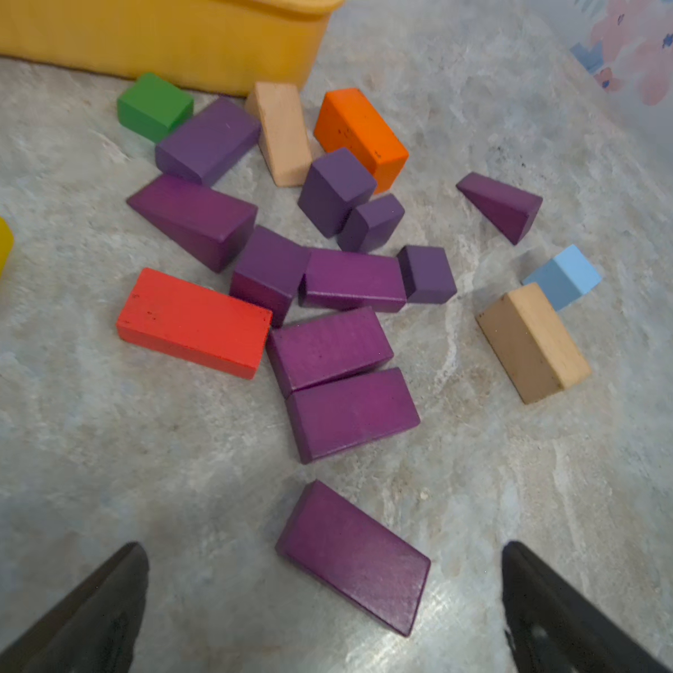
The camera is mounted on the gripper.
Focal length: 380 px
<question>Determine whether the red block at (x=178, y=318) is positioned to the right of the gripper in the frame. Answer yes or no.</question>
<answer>no</answer>
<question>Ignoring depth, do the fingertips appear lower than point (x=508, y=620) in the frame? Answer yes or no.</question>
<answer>no</answer>
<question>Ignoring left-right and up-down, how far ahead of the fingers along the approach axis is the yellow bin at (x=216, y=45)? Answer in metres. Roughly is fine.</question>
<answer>0.20 m</answer>
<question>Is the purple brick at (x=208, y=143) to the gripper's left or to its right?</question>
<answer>left</answer>
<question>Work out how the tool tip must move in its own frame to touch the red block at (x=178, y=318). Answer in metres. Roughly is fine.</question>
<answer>0.06 m to the left; 0.02 m up; 0.09 m forward</answer>
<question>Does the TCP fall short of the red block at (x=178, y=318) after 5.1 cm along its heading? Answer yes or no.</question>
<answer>yes</answer>
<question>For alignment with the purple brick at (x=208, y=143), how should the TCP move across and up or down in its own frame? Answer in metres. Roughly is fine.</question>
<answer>0.07 m to the left; 0.09 m up</answer>
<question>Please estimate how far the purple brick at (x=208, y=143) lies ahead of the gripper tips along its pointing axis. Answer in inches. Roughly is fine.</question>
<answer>7 in</answer>
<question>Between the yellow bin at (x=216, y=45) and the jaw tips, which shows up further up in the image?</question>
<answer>the yellow bin at (x=216, y=45)</answer>
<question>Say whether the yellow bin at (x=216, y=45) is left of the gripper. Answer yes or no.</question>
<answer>yes</answer>
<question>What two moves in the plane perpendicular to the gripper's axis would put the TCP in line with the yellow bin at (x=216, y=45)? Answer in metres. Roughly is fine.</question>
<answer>0.06 m to the left; 0.13 m up</answer>
